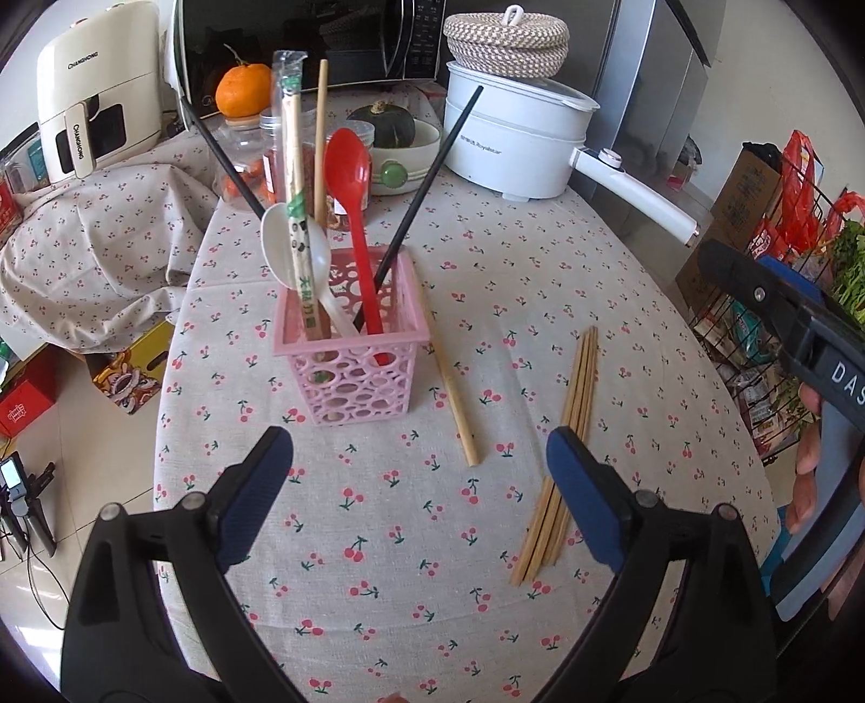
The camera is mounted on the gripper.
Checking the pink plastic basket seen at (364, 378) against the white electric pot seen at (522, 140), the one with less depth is the pink plastic basket.
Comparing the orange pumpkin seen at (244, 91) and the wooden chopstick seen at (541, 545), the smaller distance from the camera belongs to the wooden chopstick.
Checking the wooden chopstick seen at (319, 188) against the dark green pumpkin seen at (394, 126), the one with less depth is the wooden chopstick.
